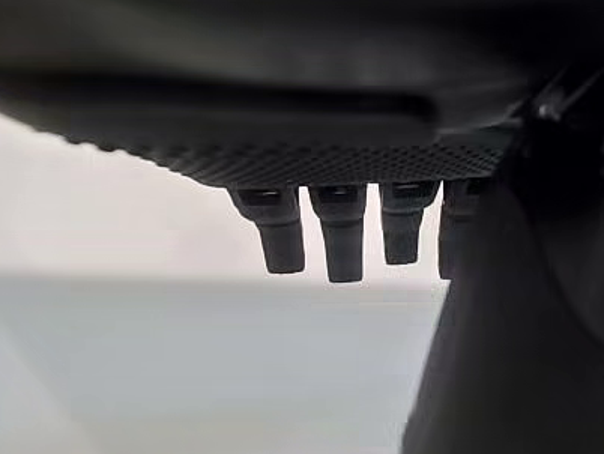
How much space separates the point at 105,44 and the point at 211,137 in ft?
0.057

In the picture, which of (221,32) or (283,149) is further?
(283,149)

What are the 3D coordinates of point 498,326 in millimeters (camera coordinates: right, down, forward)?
(29, 15, 63)

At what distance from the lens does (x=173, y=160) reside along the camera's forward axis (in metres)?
0.082

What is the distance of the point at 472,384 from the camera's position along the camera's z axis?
6.7 cm

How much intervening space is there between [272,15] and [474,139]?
1.38 inches

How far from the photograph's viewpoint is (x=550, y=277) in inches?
2.21

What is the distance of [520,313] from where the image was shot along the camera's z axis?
60 millimetres

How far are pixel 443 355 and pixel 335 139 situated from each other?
3.9 cm

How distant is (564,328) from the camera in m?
0.056

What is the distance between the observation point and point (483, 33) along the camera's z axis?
0.157 feet

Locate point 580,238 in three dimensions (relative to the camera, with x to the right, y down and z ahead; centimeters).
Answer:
(3.5, 0.1, 5.2)

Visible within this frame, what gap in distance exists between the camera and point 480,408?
0.067m

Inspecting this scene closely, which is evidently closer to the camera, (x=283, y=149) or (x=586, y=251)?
(x=586, y=251)

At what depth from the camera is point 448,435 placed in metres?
0.072

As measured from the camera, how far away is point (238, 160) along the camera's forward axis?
7.9 centimetres

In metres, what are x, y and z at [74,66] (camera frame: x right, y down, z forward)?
(-0.026, -0.019, 0.059)

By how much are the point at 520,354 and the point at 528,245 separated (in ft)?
0.052

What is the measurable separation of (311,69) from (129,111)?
25 millimetres
